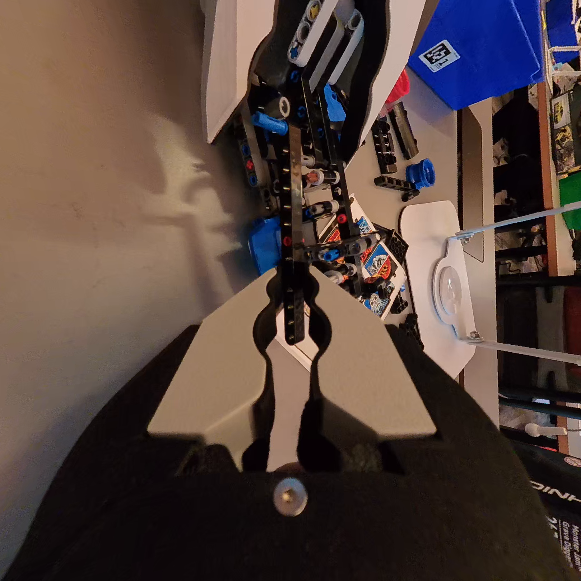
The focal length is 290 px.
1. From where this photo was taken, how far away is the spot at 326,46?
It's 5.6 inches away.
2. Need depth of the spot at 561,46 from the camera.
Close to 61.2 inches.
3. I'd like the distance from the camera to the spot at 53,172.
Its depth is about 5.0 inches.
